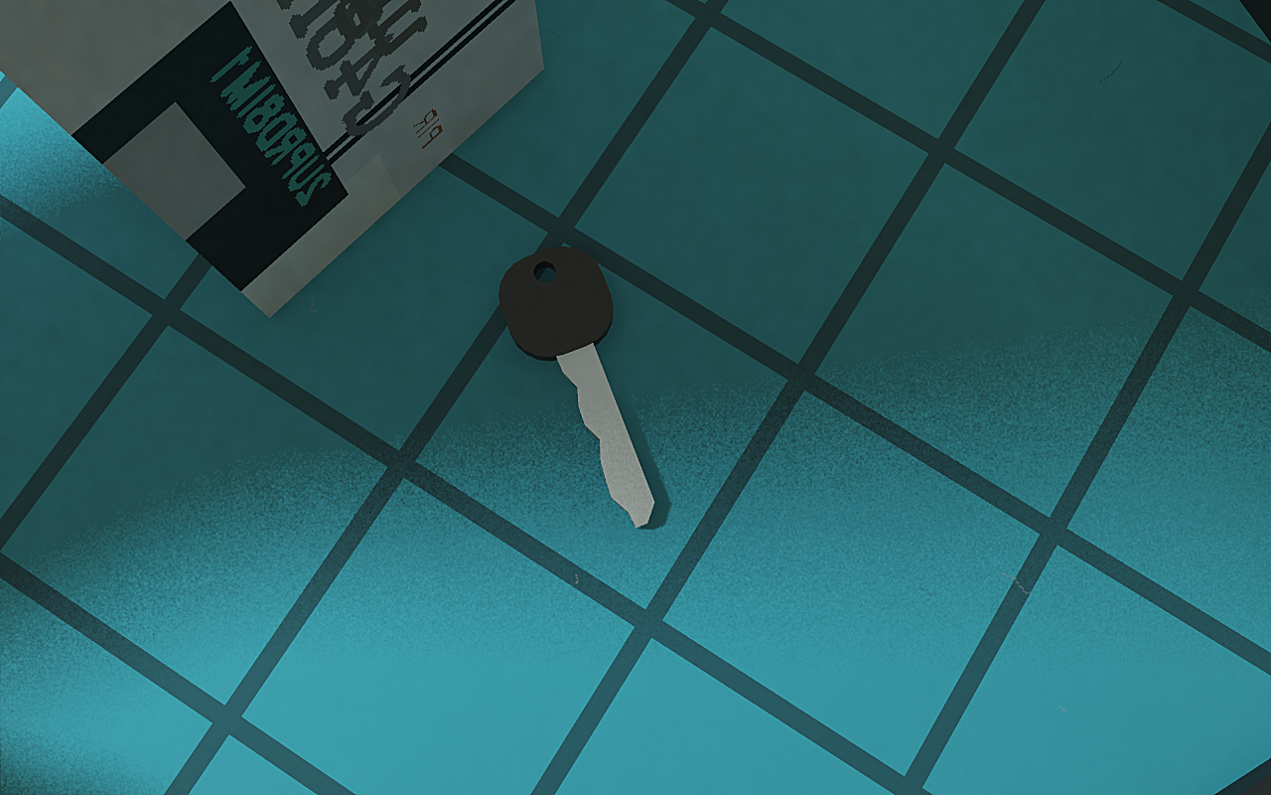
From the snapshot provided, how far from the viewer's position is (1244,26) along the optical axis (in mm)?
229

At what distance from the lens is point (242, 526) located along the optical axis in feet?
0.68

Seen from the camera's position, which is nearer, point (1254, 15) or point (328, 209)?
point (1254, 15)

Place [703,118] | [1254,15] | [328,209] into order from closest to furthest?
[1254,15] < [328,209] < [703,118]

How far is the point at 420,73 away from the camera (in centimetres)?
18.8

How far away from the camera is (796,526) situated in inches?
8.18

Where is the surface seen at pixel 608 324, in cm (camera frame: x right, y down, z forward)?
(-0.5, -1.3, 21.1)

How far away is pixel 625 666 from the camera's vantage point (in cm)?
20.2

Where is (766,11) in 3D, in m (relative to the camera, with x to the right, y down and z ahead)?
(0.025, -0.075, 0.228)

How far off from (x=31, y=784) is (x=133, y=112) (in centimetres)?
12.1

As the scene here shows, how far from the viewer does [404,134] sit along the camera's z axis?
0.20 metres

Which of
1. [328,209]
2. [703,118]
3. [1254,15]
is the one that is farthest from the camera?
[703,118]

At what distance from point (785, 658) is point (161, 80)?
0.13 m

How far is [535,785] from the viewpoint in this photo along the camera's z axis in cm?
19.8

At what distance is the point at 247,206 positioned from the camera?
178 mm

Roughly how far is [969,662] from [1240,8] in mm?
138

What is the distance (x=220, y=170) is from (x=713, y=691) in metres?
0.12

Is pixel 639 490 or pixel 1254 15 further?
pixel 639 490

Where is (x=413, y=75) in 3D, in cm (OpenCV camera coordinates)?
(-3.5, -5.1, 18.7)

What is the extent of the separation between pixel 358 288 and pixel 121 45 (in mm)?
87

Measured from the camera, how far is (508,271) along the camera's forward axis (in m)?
0.21

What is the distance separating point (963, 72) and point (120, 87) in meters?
0.15

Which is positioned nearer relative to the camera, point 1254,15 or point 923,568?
point 1254,15
